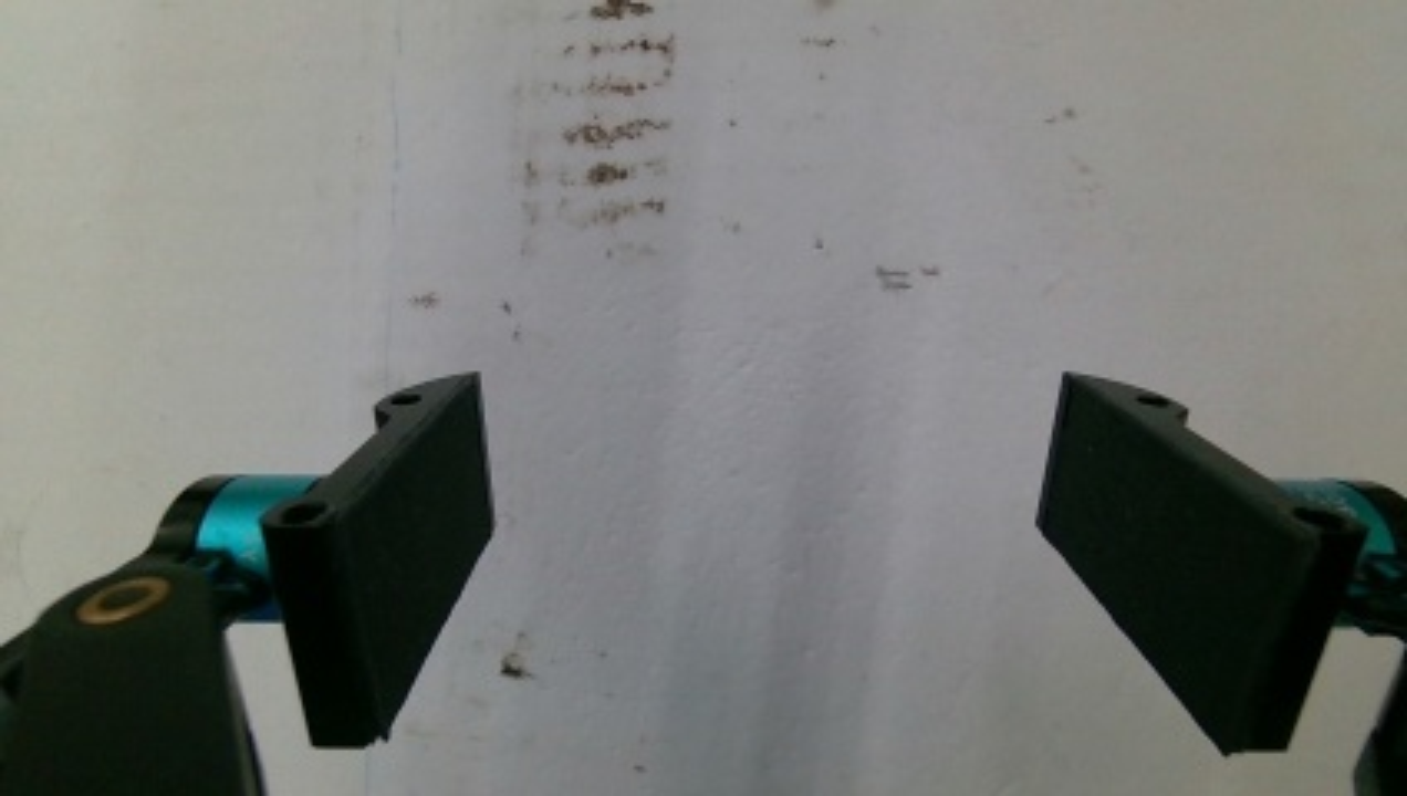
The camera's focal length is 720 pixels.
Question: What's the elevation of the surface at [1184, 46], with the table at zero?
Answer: It's 0.0 inches up.

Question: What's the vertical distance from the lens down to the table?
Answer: It's 7.4 inches up.

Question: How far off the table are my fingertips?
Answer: I'd estimate 2.9 inches.

